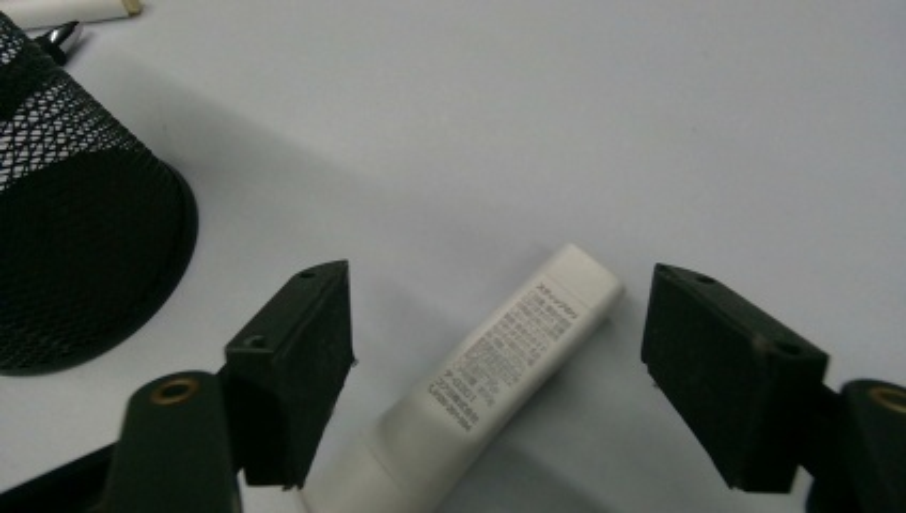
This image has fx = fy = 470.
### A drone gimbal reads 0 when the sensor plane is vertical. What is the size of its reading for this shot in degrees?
64

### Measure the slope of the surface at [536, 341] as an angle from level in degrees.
3

